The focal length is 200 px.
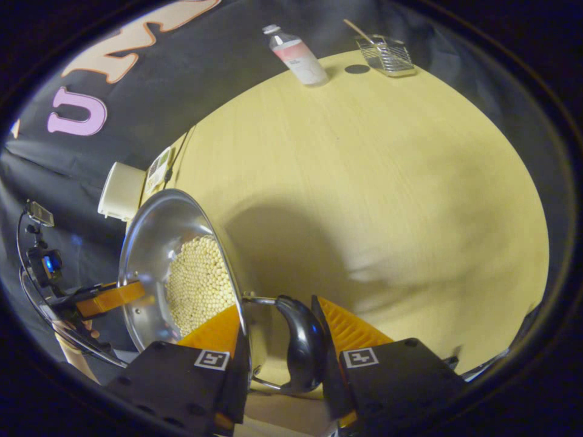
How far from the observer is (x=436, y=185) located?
18.0 cm

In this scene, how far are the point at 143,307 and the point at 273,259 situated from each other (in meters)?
0.230

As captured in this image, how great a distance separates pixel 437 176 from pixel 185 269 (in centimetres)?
34.4

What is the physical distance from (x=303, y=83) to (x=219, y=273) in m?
0.415

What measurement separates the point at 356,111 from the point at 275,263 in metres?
0.292

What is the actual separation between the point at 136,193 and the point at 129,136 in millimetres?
257

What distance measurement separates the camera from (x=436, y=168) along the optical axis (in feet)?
0.600

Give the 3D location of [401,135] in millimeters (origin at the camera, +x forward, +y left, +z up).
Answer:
(214, -151, 129)

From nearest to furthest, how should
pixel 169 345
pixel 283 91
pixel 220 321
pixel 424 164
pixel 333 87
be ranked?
pixel 169 345 < pixel 220 321 < pixel 424 164 < pixel 333 87 < pixel 283 91

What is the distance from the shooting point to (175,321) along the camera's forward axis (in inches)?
8.33

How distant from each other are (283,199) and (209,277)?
0.154m

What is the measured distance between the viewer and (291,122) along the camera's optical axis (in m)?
0.312

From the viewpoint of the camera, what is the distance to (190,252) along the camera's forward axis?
0.220 meters

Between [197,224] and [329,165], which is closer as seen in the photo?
[197,224]

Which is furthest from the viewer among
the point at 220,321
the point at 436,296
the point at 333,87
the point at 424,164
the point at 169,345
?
the point at 333,87

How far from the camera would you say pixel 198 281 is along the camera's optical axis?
0.676 ft

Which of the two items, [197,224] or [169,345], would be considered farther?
[197,224]

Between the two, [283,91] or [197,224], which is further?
[283,91]

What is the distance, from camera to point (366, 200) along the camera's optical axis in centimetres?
21.8

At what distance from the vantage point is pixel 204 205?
1.196 feet

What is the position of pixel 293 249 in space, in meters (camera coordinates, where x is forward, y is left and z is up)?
(0.247, -0.003, -0.045)

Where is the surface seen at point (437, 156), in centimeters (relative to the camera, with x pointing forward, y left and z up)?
(18.4, -18.7, 9.1)

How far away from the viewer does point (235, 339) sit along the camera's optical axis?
0.262ft
